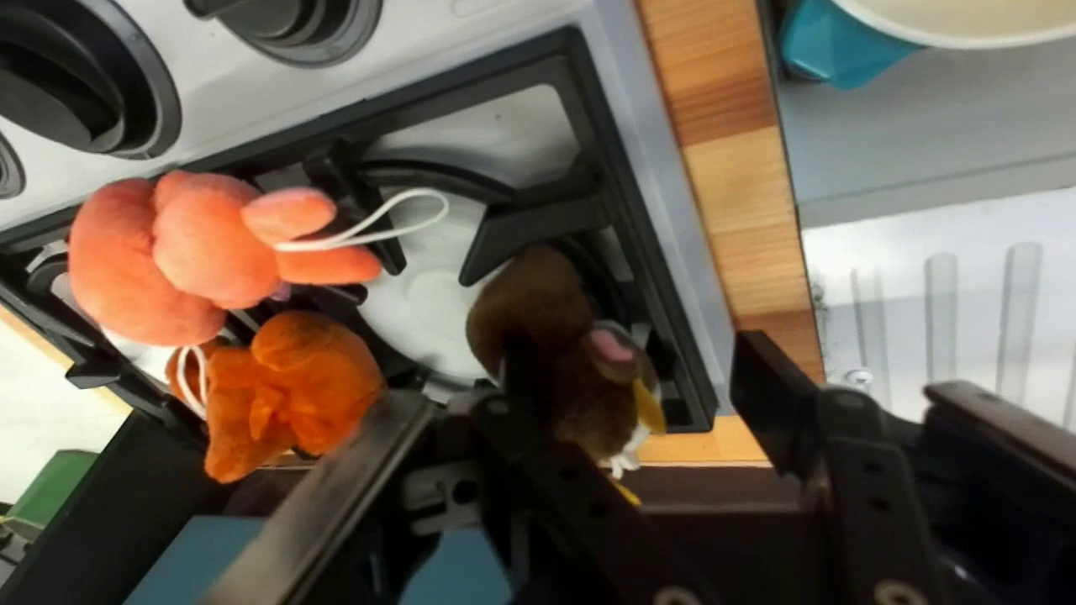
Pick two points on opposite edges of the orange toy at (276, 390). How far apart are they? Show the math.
Actual span ~ 5.5 cm
Opposite edges: (206, 413), (374, 360)
Apparent span = sqrt((374 - 206)**2 + (413 - 360)**2) = 176 px
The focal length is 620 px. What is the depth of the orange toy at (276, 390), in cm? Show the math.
Distance from the camera = focal length * actual span / apparent span = 620 * 5.5 / 176 = 19.4 cm
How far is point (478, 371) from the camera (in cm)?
21.9
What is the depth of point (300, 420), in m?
0.195
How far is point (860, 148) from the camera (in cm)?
18.1
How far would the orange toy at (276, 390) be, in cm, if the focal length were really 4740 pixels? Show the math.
Distance from the camera = focal length * actual span / apparent span = 4740 * 5.5 / 176 = 148.1 cm
